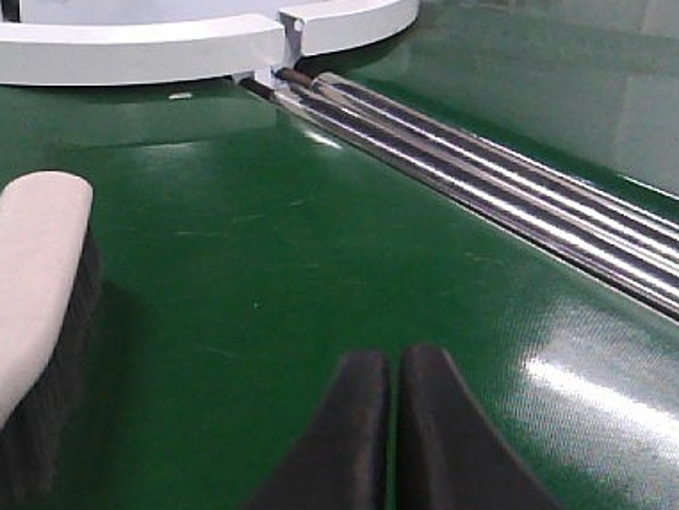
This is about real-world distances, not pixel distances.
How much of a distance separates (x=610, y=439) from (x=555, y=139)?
1.064 feet

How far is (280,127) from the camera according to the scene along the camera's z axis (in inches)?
23.84

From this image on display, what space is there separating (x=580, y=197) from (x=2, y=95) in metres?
0.390

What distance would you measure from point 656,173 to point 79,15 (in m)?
0.809

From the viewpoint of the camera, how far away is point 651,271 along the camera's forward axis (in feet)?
1.557

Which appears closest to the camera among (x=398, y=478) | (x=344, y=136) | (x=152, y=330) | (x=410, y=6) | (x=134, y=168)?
(x=398, y=478)

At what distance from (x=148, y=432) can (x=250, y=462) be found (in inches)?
1.63

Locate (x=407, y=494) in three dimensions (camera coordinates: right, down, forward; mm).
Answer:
(8, 28, 104)

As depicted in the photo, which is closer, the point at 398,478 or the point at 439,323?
the point at 398,478

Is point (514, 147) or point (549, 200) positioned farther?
point (514, 147)

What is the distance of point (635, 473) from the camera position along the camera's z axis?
0.340m

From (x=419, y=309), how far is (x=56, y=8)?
0.855 metres

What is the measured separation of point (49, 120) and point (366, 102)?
0.227 meters

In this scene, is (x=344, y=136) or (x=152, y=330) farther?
(x=344, y=136)

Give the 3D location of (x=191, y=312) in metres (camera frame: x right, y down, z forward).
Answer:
(-0.067, 0.026, 0.411)

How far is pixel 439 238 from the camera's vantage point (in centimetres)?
48.6

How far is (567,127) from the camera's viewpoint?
65.6cm

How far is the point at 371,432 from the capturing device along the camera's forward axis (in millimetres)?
95

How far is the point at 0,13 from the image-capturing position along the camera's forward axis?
3.527 ft

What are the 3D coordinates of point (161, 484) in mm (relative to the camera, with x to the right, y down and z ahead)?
(-62, 80, 322)

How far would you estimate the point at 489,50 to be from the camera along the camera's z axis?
814 millimetres

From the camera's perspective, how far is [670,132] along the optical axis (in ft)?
2.184

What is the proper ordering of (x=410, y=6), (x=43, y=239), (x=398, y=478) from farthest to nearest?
(x=410, y=6)
(x=43, y=239)
(x=398, y=478)
